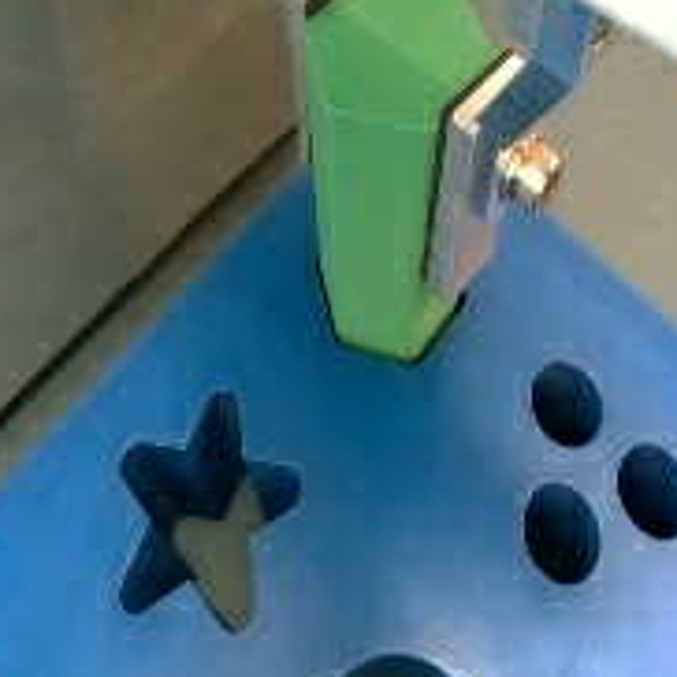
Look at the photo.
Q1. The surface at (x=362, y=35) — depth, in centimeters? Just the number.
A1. 12.4

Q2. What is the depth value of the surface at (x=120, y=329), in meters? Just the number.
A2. 0.216

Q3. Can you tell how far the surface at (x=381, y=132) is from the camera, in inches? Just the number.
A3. 4.5

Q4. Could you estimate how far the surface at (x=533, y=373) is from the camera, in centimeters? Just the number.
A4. 15.4

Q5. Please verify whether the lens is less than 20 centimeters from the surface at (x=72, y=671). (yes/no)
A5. Yes.

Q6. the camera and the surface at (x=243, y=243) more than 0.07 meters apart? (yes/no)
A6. Yes.

